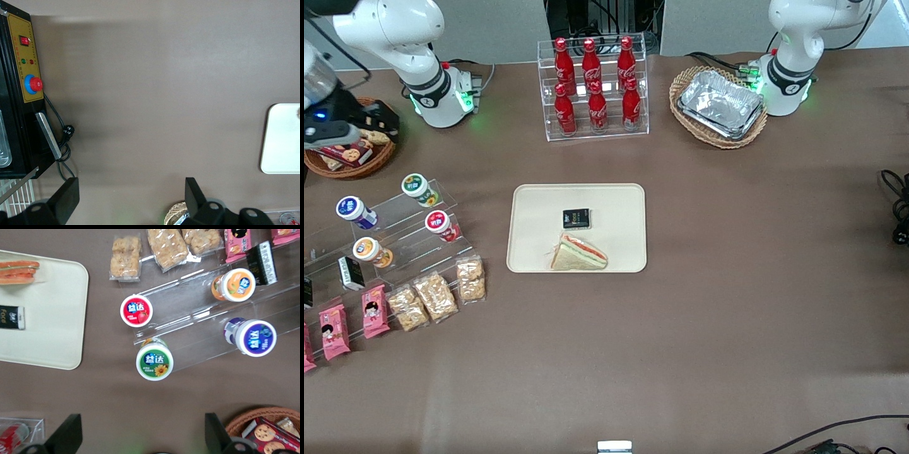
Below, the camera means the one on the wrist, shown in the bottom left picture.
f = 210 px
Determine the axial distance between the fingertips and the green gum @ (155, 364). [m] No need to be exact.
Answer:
0.15 m.
